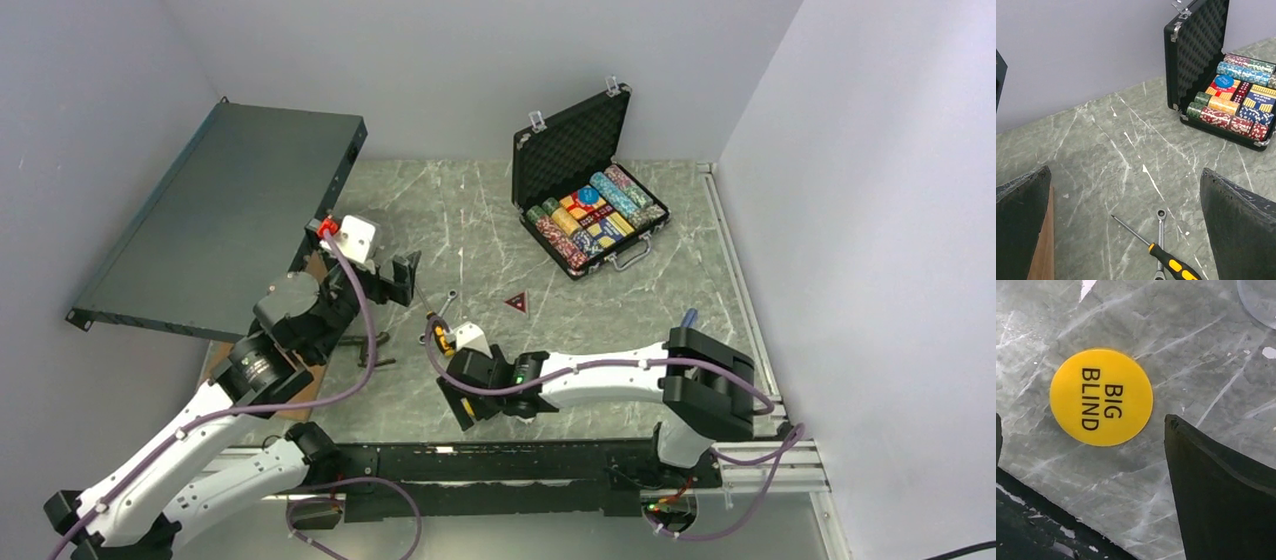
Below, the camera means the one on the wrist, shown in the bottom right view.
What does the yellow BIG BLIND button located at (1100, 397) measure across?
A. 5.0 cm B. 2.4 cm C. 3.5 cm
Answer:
A. 5.0 cm
